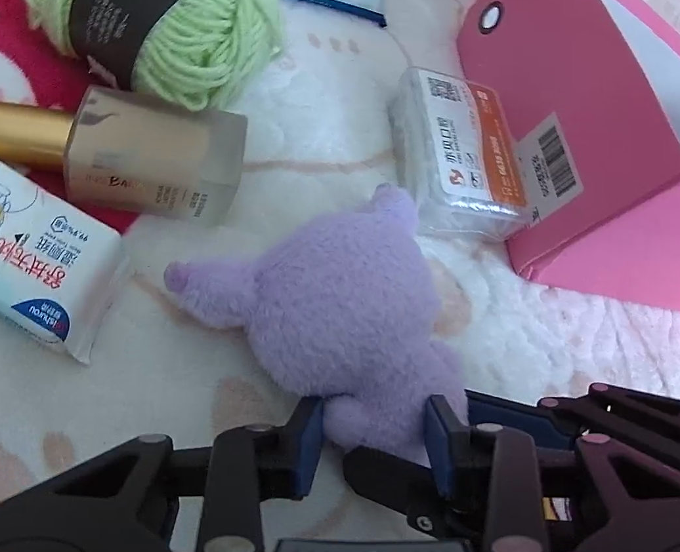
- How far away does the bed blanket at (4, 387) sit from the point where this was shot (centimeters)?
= 12.5
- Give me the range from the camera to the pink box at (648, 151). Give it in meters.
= 0.169
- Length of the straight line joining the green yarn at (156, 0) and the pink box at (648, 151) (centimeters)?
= 19.6
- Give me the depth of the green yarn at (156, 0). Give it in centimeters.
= 14.0
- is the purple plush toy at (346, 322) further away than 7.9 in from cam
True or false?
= false
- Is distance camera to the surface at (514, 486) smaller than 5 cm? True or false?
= false
